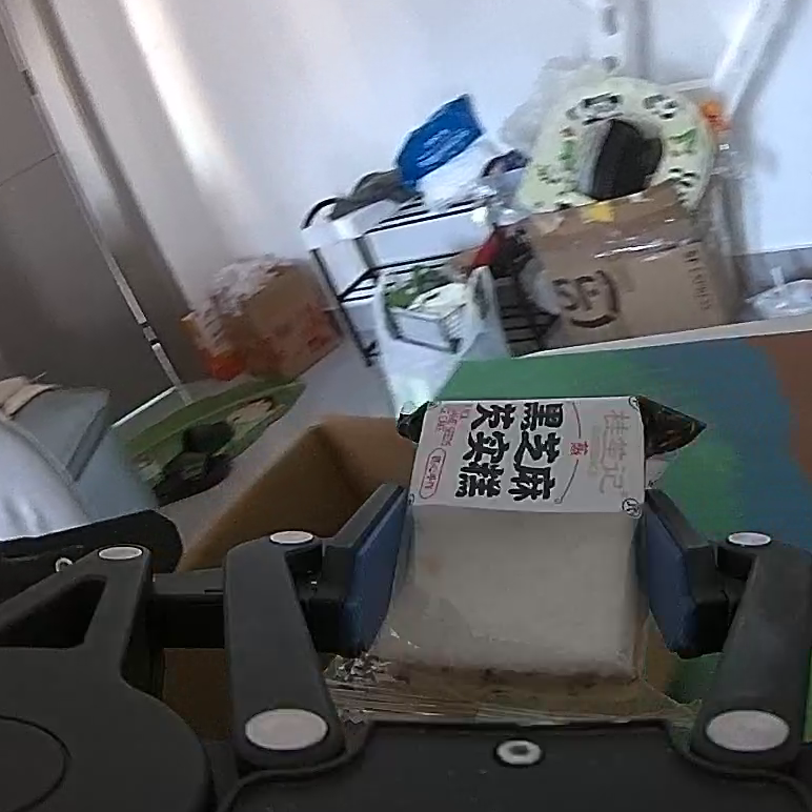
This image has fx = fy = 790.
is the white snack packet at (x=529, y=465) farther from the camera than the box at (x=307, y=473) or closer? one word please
Closer
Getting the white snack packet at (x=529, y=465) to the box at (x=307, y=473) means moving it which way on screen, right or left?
Left
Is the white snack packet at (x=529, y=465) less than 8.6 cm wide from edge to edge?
Yes
